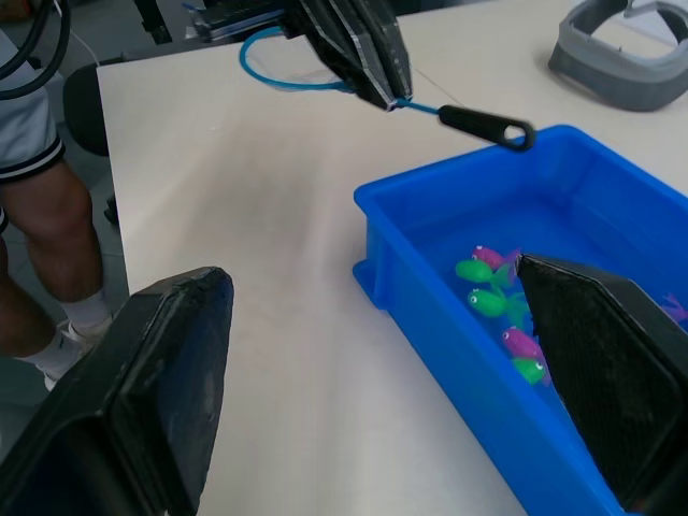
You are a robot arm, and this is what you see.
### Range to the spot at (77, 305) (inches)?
35.4 in

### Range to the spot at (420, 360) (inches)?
10.5 in

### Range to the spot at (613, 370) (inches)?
2.6 in

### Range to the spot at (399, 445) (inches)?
9.2 in

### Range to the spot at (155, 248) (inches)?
13.0 in

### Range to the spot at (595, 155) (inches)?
11.8 in

